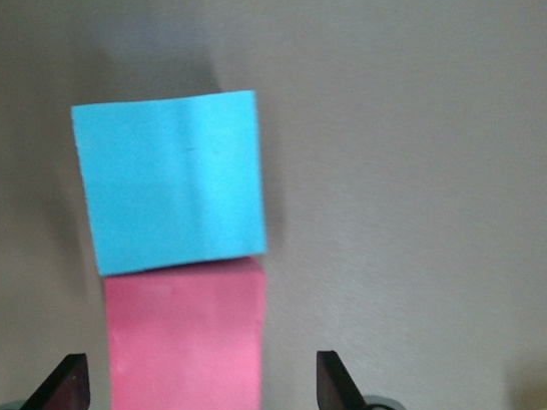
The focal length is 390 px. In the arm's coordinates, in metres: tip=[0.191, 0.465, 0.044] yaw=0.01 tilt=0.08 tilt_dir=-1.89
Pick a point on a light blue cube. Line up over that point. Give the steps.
Light blue cube: pixel (171, 180)
Where the gripper would land: (203, 358)
Error right in the image ≈ -0.008 m
Error up in the image ≈ 0.076 m
Image right, in the arm's axes = (cos(yaw), sin(yaw)) = (cos(0.01), sin(0.01)) = (1.000, 0.010)
Image up, in the arm's axes = (-sin(yaw), cos(yaw)) = (-0.010, 1.000)
Move = error right × image right + error up × image up = -0.008 × (1.000, 0.010) + 0.076 × (-0.010, 1.000) = (-0.009, 0.076) m
Target = tip + move = (0.191, 0.465) + (-0.009, 0.076) = (0.182, 0.541) m
Distance to move = √((-0.009)² + 0.076²) = 0.077 m
Lined up before the move (within 0.02 m)? 0.077 ≥ 0.02, so no
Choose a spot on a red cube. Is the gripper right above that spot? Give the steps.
Red cube: pixel (184, 347)
Where the gripper would land: (203, 358)
Error right in the image ≈ -0.006 m
Error up in the image ≈ 0.013 m
Image right, in the arm's axes = (cos(yaw), sin(yaw)) = (cos(0.01), sin(0.01)) = (1.000, 0.010)
Image up, in the arm's axes = (-sin(yaw), cos(yaw)) = (-0.010, 1.000)
Move = error right × image right + error up × image up = -0.006 × (1.000, 0.010) + 0.013 × (-0.010, 1.000) = (-0.006, 0.013) m
Target = tip + move = (0.191, 0.465) + (-0.006, 0.013) = (0.185, 0.478) m
Distance to move = √((-0.006)² + 0.013²) = 0.014 m
Lined up (within 0.02 m)? 0.014 < 0.02, so yes
